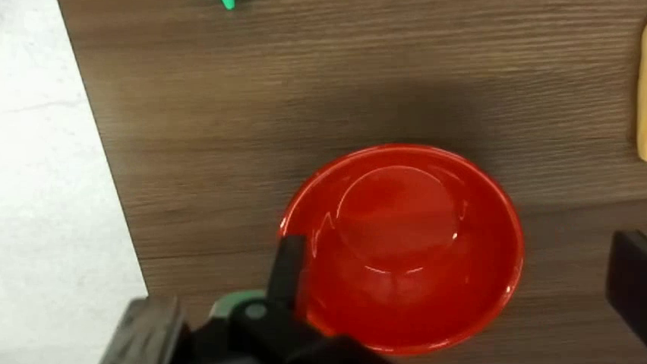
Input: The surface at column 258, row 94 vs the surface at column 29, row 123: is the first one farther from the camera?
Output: No.
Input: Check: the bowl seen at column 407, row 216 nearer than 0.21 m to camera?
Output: No.
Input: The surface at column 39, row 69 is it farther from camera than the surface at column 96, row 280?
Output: No.
